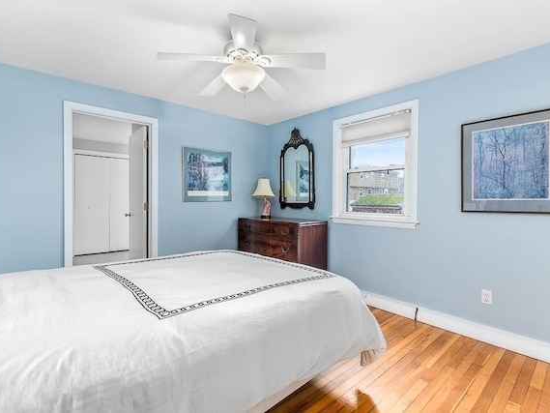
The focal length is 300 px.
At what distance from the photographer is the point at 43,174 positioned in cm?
264

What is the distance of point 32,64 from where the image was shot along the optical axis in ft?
8.07

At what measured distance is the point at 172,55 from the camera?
6.14ft

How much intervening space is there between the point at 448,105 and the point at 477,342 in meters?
2.03

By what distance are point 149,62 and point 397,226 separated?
2.76 m

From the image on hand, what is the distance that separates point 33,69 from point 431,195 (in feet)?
12.4

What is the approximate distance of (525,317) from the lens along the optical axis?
231 cm

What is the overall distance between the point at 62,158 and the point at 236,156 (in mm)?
2027

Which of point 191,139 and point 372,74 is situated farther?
point 191,139

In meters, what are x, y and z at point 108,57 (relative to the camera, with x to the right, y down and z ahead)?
(-1.35, -1.21, 2.35)

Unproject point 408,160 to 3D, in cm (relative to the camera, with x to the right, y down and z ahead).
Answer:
(135, -47, 304)

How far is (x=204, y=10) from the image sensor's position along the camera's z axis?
1.77 metres

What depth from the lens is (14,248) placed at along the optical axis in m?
2.50

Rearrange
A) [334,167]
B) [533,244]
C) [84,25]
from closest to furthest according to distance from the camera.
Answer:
[84,25], [533,244], [334,167]

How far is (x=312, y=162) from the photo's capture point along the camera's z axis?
3.85 m

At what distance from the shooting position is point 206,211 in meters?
3.81

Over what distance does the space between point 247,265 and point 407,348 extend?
1440 mm

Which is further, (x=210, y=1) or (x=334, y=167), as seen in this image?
(x=334, y=167)

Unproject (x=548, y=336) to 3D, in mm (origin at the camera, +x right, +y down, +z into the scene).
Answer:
(1978, 938, 2203)

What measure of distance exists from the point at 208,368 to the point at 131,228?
127 inches

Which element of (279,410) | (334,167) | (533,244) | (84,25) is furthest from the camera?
(334,167)

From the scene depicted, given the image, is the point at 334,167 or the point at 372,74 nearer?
the point at 372,74

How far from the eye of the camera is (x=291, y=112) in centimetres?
384
